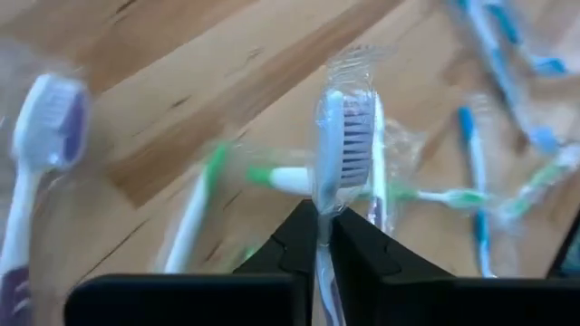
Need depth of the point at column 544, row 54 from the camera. Somewhere near 29.7 centimetres.
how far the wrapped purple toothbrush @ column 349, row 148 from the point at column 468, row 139 About 18.9 centimetres.
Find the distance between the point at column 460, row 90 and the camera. Estimated at 22.9 centimetres.
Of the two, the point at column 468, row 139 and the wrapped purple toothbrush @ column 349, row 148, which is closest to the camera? The wrapped purple toothbrush @ column 349, row 148 sits closer.
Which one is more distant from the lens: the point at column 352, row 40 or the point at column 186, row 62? the point at column 352, row 40
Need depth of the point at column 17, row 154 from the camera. 9.8 centimetres or so.
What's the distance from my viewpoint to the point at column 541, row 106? Estimated at 29.9 centimetres.
